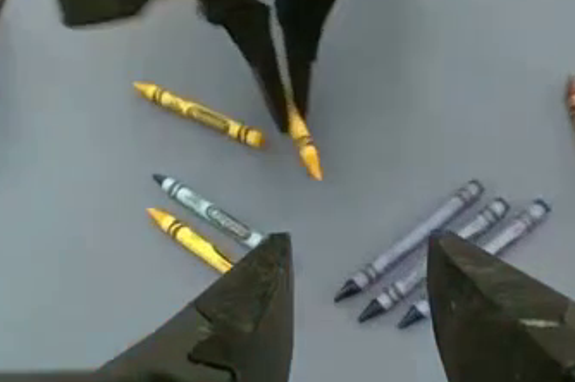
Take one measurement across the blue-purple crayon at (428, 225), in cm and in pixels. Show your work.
Physical size ≈ 9.1 cm
Edges: (337, 300), (480, 184)
Apparent size = √((480 − 337)² + (300 − 184)²) = 184 px
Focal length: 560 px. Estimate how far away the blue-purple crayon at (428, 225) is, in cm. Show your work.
Depth = focal length × physical size / apparent size = 560 × 9.1 / 184 = 27.7 cm
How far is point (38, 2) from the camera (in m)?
0.385
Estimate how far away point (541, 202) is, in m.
0.272
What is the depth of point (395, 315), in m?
0.265
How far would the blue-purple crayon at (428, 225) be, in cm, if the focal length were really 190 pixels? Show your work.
Depth = focal length × physical size / apparent size = 190 × 9.1 / 184 = 9.4 cm
